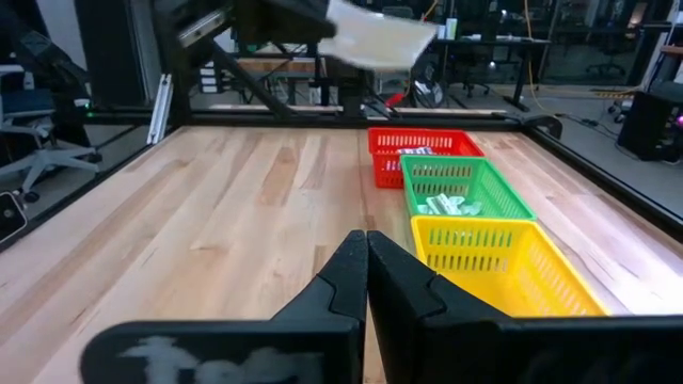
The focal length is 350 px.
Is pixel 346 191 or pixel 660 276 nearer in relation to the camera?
pixel 660 276

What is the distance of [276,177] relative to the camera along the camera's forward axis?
0.518 meters

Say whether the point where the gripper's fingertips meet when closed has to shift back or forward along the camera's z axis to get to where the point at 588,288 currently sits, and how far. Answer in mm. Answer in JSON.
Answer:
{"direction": "forward", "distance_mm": 126}

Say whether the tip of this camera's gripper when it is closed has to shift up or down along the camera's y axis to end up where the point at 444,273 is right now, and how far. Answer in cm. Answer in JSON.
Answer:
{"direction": "down", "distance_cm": 5.9}

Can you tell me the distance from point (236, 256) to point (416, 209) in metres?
0.187

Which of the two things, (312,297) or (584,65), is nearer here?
(312,297)

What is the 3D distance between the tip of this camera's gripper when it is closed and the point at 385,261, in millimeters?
25

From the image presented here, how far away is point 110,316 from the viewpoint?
0.279 meters

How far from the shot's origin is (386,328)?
8.2cm

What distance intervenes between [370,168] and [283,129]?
0.261m

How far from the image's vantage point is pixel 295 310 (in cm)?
6.1

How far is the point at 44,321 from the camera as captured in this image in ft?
0.898

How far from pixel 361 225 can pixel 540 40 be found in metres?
4.457

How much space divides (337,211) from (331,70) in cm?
36.0

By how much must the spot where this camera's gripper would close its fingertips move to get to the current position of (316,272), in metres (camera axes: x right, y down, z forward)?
(-0.032, 0.059, 0.223)

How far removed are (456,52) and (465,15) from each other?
36.3 centimetres

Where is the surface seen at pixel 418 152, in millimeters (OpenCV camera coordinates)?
(122, -60, 533)

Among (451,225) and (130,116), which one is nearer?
(451,225)

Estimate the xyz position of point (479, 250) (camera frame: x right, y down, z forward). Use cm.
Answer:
(12.8, 5.4, 31.6)

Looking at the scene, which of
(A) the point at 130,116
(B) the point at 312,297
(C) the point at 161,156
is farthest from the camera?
(A) the point at 130,116

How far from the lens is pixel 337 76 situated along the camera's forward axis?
689 millimetres

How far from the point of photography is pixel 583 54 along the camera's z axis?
3.959 metres

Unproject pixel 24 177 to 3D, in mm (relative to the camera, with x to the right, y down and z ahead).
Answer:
(-2181, -93, 2385)

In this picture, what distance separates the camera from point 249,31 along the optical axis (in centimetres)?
28.7

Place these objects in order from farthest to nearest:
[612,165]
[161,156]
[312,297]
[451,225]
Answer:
[612,165] → [161,156] → [451,225] → [312,297]

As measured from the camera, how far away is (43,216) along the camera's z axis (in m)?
0.411

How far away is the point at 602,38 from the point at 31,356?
5.203 m
